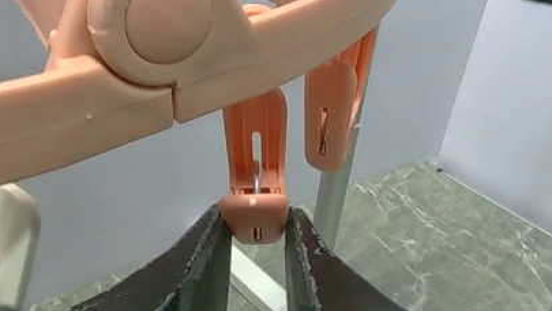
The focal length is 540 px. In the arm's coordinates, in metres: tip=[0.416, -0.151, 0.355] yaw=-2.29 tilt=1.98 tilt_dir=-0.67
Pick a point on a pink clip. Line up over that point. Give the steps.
Pink clip: at (255, 158)
Spot straight below the gripper: (257, 218)
Offset right in the picture ~ -0.002 m
Offset up in the picture ~ 0.002 m
Picture right, in the arm's axes = (cos(yaw), sin(yaw)) = (cos(-2.29), sin(-2.29)) = (-0.659, -0.752)
Picture up, in the arm's axes = (-sin(yaw), cos(yaw)) = (0.752, -0.659)
Move = offset right * picture right + offset up * picture up = -0.002 * (-0.659, -0.752) + 0.002 * (0.752, -0.659) = (0.003, 0.000) m
New position = tip + move = (0.416, -0.151) + (0.003, 0.000) = (0.419, -0.151) m
Length of the move = sqrt(0.003**2 + 0.000**2) = 0.003 m
Lined up before the move (within 0.02 m)? 0.003 < 0.02, so yes
